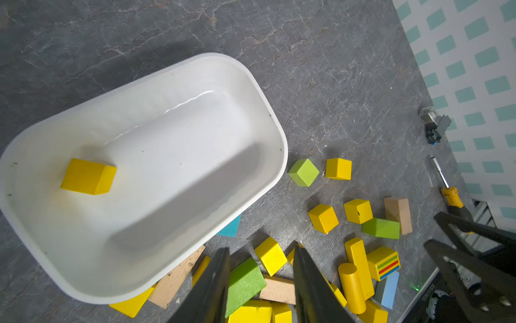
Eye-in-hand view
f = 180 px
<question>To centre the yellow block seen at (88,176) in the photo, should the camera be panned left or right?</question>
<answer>left</answer>
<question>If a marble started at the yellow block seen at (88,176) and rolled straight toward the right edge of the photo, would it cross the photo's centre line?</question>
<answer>yes</answer>
